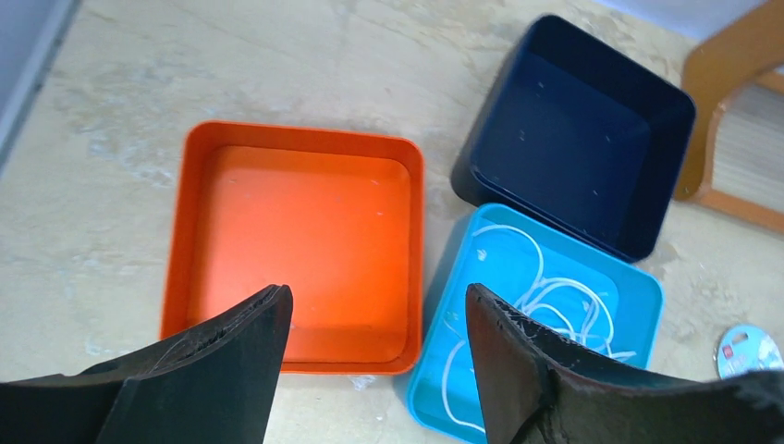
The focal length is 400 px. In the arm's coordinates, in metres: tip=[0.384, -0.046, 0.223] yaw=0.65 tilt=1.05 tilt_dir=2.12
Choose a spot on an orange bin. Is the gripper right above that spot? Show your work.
Orange bin: pixel (300, 198)
Where the gripper would land: (344, 302)
Offset right in the picture: about -0.042 m
Offset up in the picture: about 0.091 m
Picture right, in the arm's axes = (cos(yaw), sin(yaw)) = (cos(0.65), sin(0.65)) = (0.796, 0.605)
Picture up, in the arm's axes = (-sin(yaw), cos(yaw)) = (-0.605, 0.796)
Move = offset right * picture right + offset up * picture up = -0.042 * (0.796, 0.605) + 0.091 * (-0.605, 0.796) = (-0.088, 0.047) m
New position = tip + move = (0.384, -0.046) + (-0.088, 0.047) = (0.296, 0.001) m
Distance to move = sqrt((-0.088)^2 + 0.047^2) = 0.100 m
Lined up (within 0.02 m)? 0.100 >= 0.02, so no
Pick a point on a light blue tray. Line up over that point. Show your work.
Light blue tray: pixel (496, 261)
Where the gripper would land: (344, 302)
Offset right in the picture: about 0.141 m
Offset up in the picture: about 0.041 m
Picture right, in the arm's axes = (cos(yaw), sin(yaw)) = (cos(0.65), sin(0.65)) = (0.796, 0.605)
Picture up, in the arm's axes = (-sin(yaw), cos(yaw)) = (-0.605, 0.796)
Move = offset right * picture right + offset up * picture up = 0.141 * (0.796, 0.605) + 0.041 * (-0.605, 0.796) = (0.087, 0.118) m
New position = tip + move = (0.384, -0.046) + (0.087, 0.118) = (0.471, 0.072) m
Distance to move = sqrt(0.087^2 + 0.118^2) = 0.147 m
Lined up before the move (within 0.02 m)? 0.147 >= 0.02, so no
